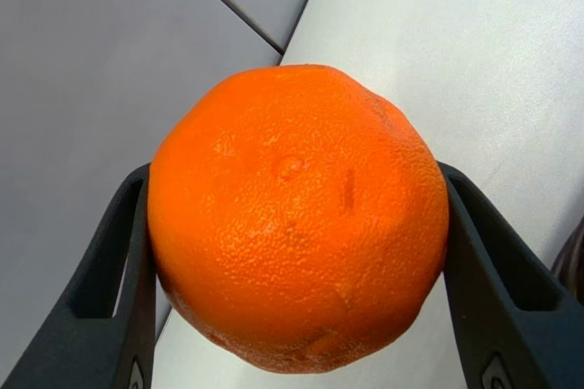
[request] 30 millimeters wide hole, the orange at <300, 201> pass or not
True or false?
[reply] false
